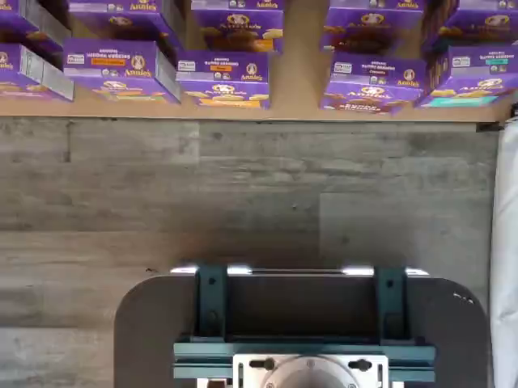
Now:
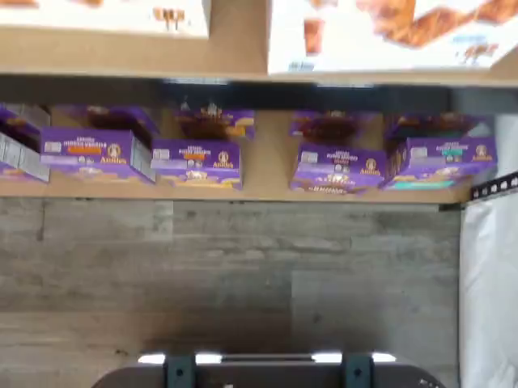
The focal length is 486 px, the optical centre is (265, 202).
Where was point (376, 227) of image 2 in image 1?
[409, 148]
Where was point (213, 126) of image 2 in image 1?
[239, 39]
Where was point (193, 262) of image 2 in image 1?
[220, 184]
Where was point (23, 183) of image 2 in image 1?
[47, 102]
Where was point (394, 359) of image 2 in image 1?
[427, 273]
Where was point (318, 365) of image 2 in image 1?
[349, 277]
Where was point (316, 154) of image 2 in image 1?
[350, 65]
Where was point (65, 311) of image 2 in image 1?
[96, 231]
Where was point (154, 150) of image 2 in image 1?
[179, 63]
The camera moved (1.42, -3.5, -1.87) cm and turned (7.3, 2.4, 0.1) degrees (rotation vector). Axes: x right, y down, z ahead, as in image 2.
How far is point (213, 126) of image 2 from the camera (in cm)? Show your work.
Match in image 1: (239, 39)
Lens distortion: small
Corrected for the turn = (239, 39) rotated by (-7.3, -2.4, -0.1) degrees = (219, 105)
Disparity in y = 105 − 126 = -21 px
Pixels from centre = 105 − 202 = -97 px
Depth = (focal length × move down − pixels from centre × move ahead) / disparity = (486 × (-3.5) − (-97) × (-1.87)) / (-21) = (-1701 − 181.39) / (-21) = -1882.39 / (-21) = 89.6 cm
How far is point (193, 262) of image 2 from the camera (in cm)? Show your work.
Match in image 1: (220, 184)
Lens distortion: small
Corrected for the turn = (220, 184) rotated by (-7.3, -2.4, -0.1) degrees = (199, 246)
Disparity in y = 246 − 262 = -16 px
Pixels from centre = 246 − 202 = 44 px
Depth = (focal length × move down − pixels from centre × move ahead) / disparity = (486 × (-3.5) − 44 × (-1.87)) / (-16) = (-1701 − (-82.28)) / (-16) = -1618.72 / (-16) = 101.2 cm
